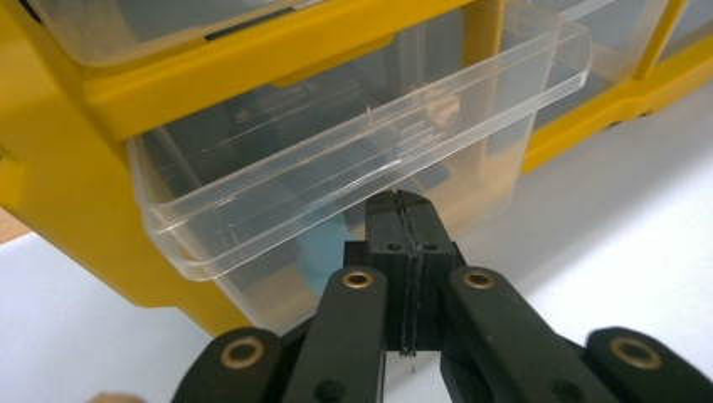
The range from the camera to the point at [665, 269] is 158 millimeters.
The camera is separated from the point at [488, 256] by 173 millimeters.
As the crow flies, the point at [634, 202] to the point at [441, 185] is 108 millimeters.
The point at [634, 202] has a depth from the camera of 182 millimeters.
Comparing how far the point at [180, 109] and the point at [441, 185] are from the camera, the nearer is the point at [180, 109].
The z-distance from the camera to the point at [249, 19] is 86 millimeters.
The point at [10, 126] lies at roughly 66 millimeters from the camera.
